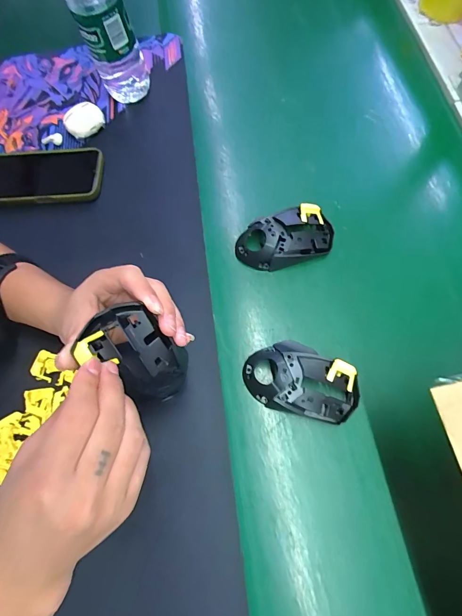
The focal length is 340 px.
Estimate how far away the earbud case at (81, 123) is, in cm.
47.5
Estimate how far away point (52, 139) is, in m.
0.469
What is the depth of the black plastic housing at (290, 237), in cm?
40.6
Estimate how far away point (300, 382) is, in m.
0.334
